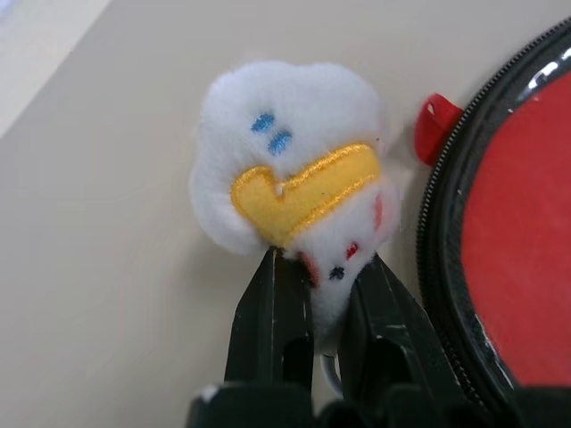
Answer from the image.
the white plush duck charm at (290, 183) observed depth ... 7.6cm.
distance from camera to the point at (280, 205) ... 7.6cm.
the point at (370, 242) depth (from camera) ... 7.5cm.
